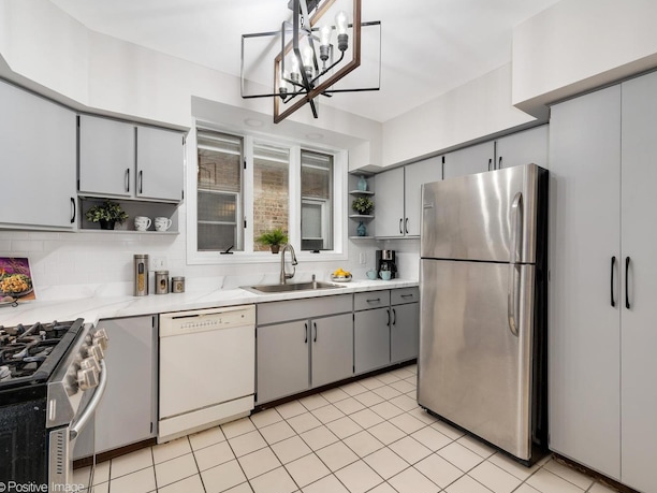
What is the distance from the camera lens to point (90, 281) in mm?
2325

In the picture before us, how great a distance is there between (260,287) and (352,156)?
6.33ft

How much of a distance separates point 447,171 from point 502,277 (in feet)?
4.81

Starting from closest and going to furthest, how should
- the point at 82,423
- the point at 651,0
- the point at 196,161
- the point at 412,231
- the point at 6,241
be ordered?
the point at 82,423
the point at 651,0
the point at 6,241
the point at 196,161
the point at 412,231

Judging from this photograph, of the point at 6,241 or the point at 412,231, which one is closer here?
the point at 6,241

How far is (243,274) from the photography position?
3.07 metres

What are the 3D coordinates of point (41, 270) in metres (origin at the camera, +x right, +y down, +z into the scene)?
(-1.98, 0.16, 2.16)

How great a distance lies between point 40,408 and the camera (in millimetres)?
858

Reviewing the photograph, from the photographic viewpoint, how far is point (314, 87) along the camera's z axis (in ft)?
5.90

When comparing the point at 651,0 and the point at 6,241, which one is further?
the point at 6,241

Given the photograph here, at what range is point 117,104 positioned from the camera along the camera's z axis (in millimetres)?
2119

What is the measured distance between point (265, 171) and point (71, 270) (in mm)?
1919

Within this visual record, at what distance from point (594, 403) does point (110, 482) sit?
2741 millimetres

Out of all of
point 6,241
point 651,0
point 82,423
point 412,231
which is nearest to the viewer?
point 82,423

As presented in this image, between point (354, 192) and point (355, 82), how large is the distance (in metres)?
1.34

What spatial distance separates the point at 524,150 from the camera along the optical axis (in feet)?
8.25

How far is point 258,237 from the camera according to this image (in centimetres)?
329

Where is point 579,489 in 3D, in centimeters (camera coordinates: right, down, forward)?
(137, 133, 172)

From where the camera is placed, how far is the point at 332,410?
2.53m

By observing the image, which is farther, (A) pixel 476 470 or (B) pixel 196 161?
(B) pixel 196 161

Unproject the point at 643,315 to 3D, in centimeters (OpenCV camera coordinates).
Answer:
(162, 35, 163)

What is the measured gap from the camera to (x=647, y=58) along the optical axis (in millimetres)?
1570

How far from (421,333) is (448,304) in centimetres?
36
